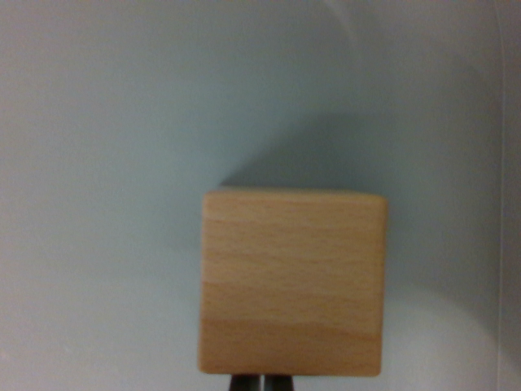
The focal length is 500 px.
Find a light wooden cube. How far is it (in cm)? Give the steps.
Pixel: (291, 281)
Opposite edges: (290, 374), (295, 190)
Size in pixels = sqrt((295 - 290)^2 + (374 - 190)^2) = 184 px
True size: about 4.3 cm
Depth = focal length * true size / size in pixels = 500 * 4.3 / 184 = 11.7 cm
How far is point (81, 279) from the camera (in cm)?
15.7
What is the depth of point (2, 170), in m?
0.153
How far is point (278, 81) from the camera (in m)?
0.153
